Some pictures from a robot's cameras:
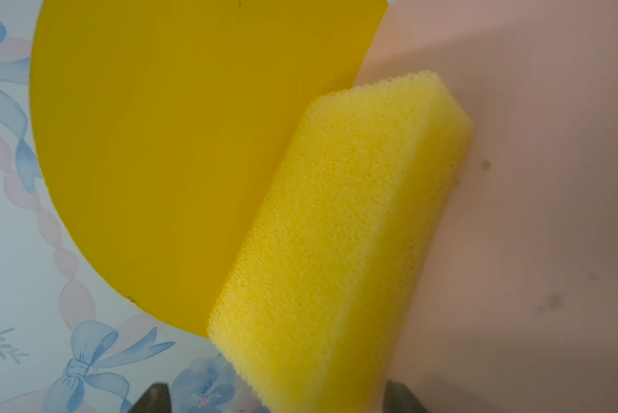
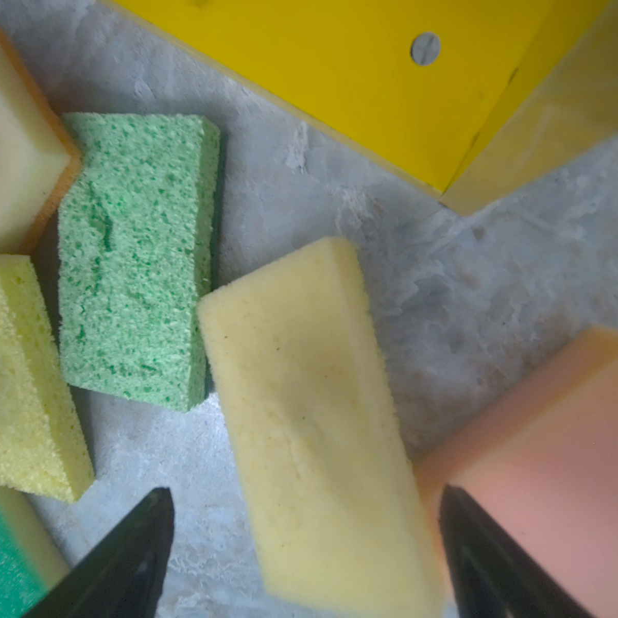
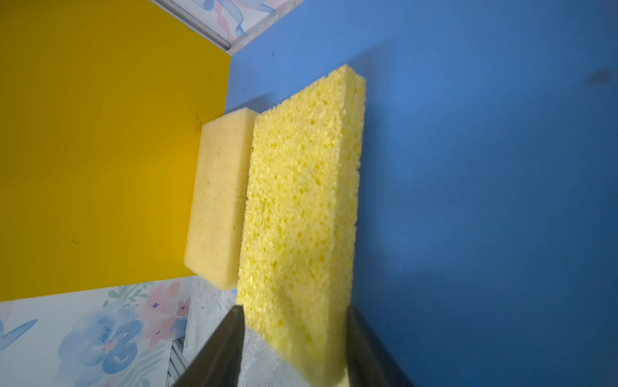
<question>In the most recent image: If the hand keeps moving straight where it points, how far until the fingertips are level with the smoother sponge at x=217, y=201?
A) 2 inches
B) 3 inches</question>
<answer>B</answer>
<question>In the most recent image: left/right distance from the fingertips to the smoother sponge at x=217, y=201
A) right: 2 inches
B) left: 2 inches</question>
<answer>B</answer>
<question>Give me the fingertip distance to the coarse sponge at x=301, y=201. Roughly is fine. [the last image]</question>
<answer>2 inches</answer>
